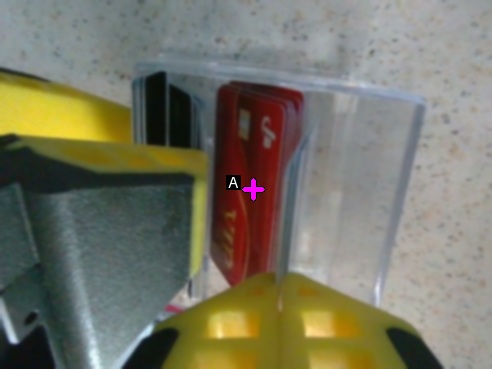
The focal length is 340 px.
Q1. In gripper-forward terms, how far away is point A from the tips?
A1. 3.9 cm

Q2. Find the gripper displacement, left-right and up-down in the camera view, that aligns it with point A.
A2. 1.0 cm left / 1.0 cm up

